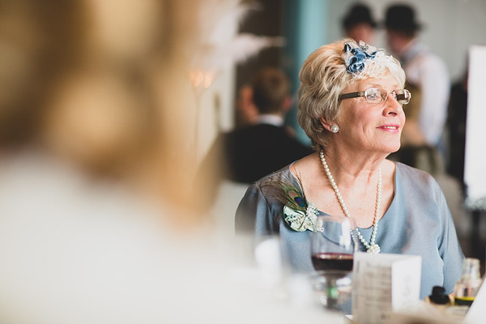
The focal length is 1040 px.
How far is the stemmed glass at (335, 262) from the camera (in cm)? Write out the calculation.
Edges: (332, 216), (332, 309)
Real size ~ 19.9 cm
Apparent size = 309 - 216 = 93 px
Depth = focal length * real size / apparent size = 1040 * 19.9 / 93 = 222.5 cm
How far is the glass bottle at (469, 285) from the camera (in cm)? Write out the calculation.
Edges: (475, 258), (462, 305)
Real size ~ 11.3 cm
Apparent size = sqrt((475 - 462)**2 + (305 - 258)**2) = 49 px
Depth = focal length * real size / apparent size = 1040 * 11.3 / 49 = 239.8 cm
